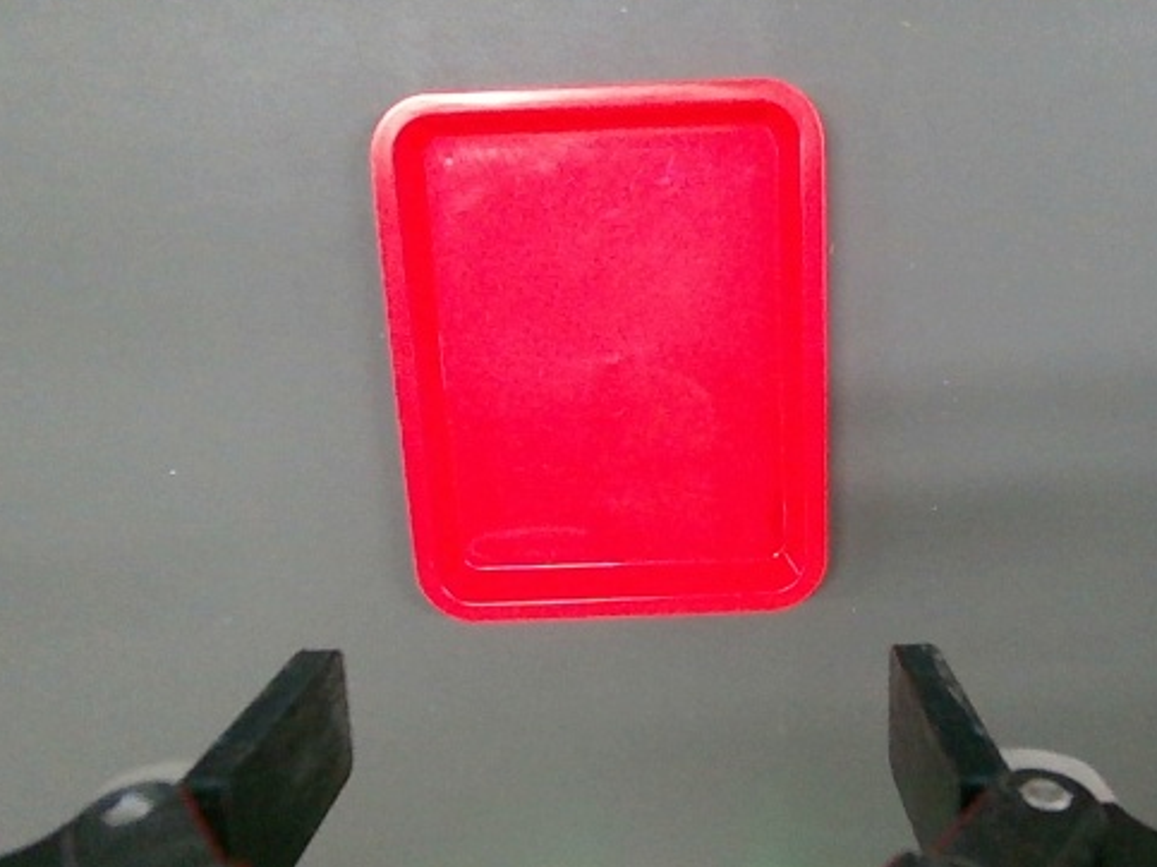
The red tray at pixel 607,252 measures 265 millimetres across.
In this image, the depth of the red tray at pixel 607,252 is roughly 580 millimetres.
